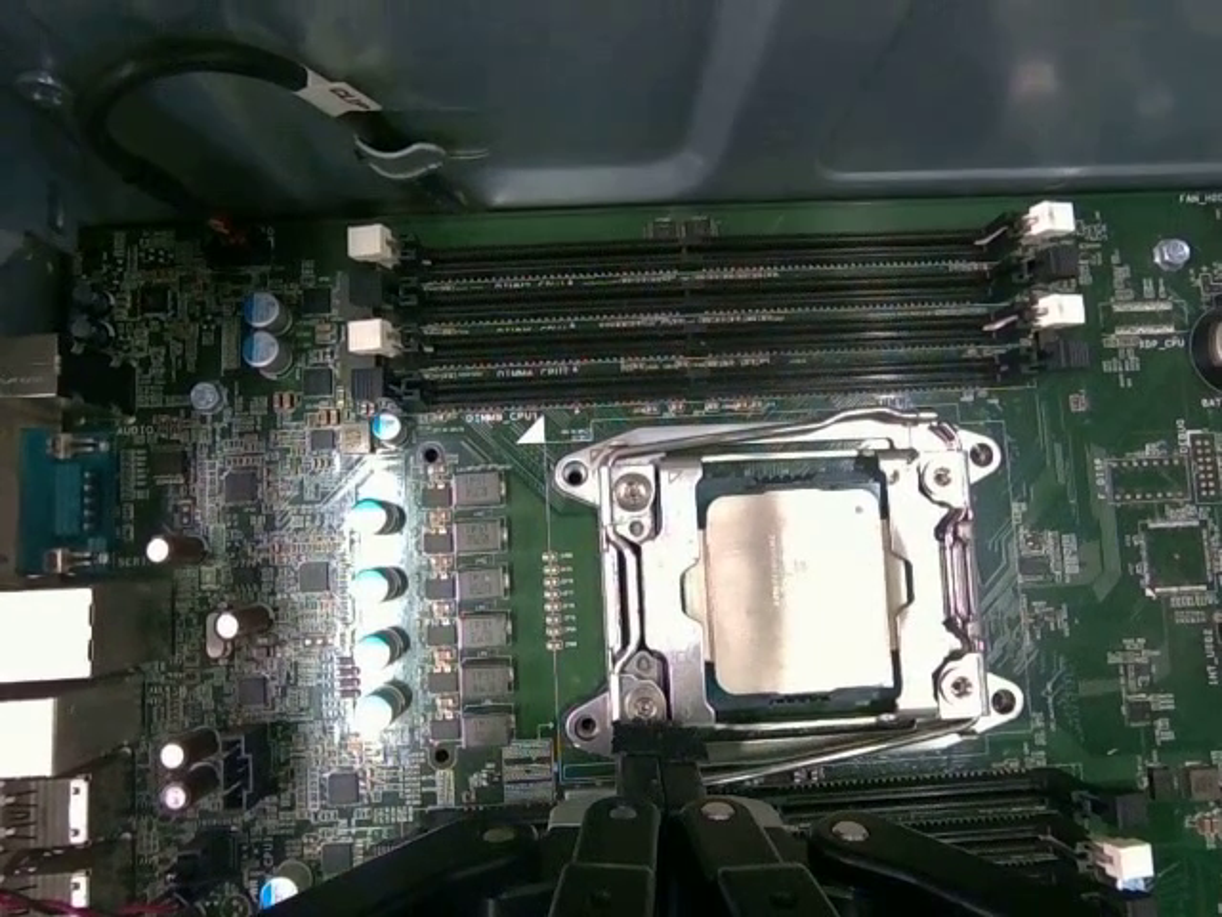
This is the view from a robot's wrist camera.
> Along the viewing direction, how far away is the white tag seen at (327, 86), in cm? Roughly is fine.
13 centimeters.
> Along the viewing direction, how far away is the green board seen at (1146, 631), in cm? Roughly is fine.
18 centimeters.
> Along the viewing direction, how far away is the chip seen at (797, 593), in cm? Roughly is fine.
16 centimeters.
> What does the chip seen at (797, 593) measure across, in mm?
41 millimeters.
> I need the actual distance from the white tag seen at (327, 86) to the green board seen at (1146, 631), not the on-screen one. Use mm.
210 millimeters.
